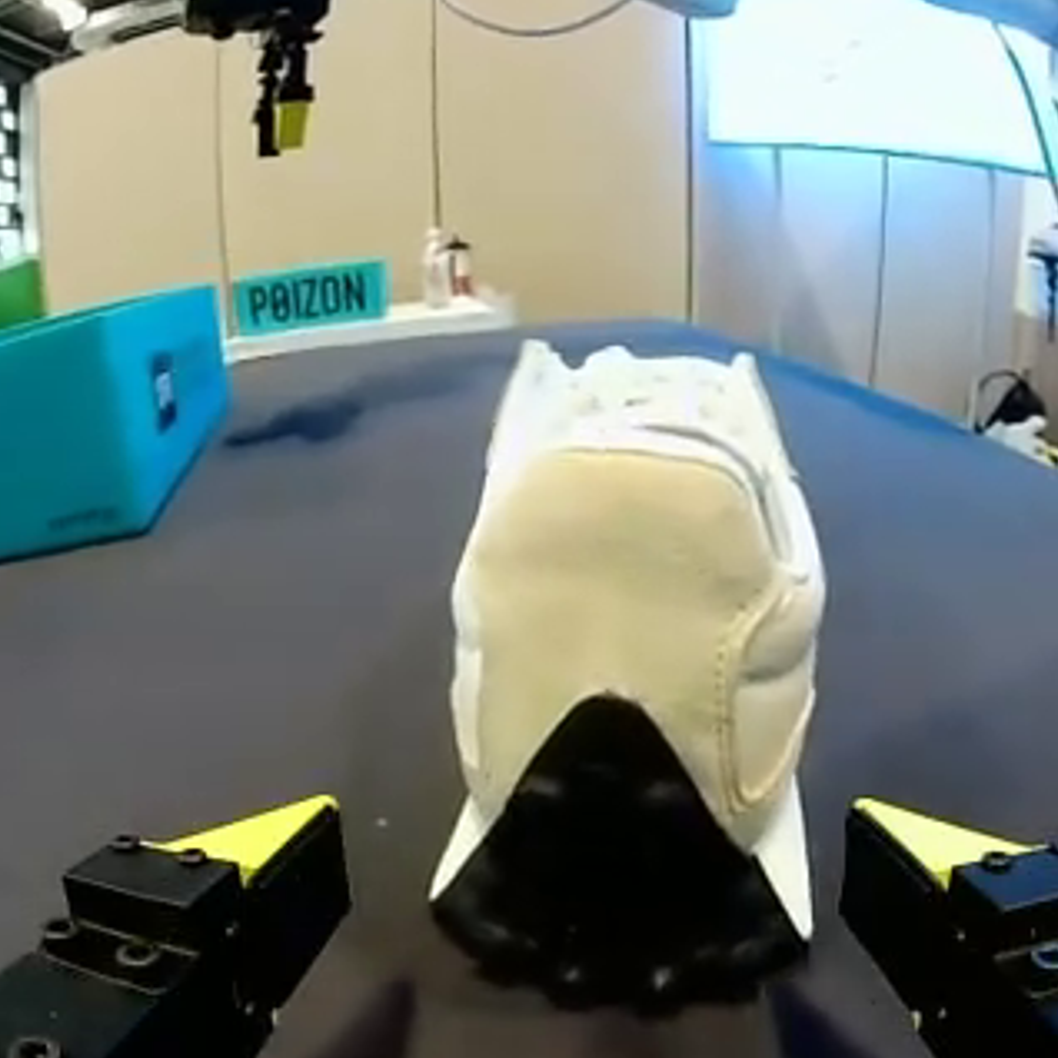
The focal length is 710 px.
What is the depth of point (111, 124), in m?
1.709
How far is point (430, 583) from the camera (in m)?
0.319
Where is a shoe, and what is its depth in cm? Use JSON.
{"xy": [640, 563], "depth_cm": 10.9}
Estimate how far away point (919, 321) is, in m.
2.469
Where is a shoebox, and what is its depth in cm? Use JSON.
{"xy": [41, 437], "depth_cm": 32.6}
